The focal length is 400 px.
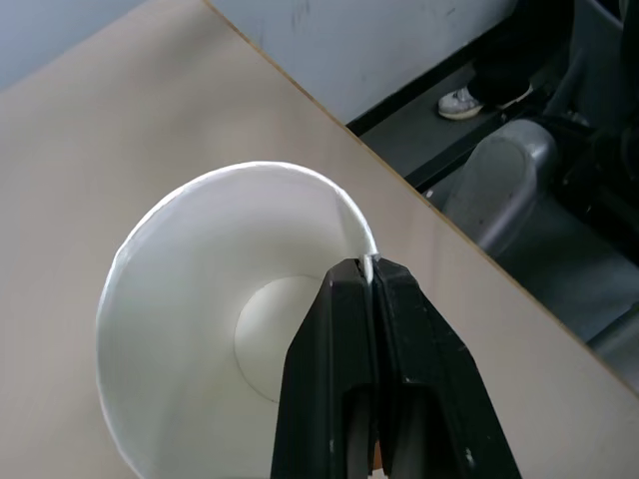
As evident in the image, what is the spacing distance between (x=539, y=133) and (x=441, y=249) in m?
0.198

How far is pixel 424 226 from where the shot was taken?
0.301m

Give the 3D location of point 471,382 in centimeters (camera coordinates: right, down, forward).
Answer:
(2.4, 2.2, 6.0)

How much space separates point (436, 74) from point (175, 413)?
1215 millimetres

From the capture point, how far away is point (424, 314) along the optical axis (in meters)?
0.069

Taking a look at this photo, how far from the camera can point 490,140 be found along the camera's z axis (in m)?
0.411

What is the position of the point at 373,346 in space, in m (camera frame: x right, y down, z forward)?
(0.009, 0.017, 0.065)

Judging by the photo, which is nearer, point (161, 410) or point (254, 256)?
point (161, 410)

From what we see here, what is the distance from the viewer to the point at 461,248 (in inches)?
11.24

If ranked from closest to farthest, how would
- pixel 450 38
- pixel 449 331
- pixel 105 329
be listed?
pixel 449 331, pixel 105 329, pixel 450 38

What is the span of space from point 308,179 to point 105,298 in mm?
61

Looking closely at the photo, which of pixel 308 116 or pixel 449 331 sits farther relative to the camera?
pixel 308 116

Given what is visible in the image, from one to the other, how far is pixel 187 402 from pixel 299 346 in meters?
0.065

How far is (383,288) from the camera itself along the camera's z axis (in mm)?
75

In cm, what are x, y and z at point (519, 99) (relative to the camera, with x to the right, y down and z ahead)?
(55.7, -39.6, 108.3)

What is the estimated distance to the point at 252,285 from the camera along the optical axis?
0.156m

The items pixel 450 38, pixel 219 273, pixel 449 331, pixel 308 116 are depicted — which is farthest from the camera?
pixel 450 38

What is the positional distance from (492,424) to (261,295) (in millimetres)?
113

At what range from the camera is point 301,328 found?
0.070 meters

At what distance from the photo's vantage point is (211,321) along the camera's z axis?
0.473ft

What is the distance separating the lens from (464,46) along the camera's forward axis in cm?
110.6

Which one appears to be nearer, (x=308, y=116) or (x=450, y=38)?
(x=308, y=116)
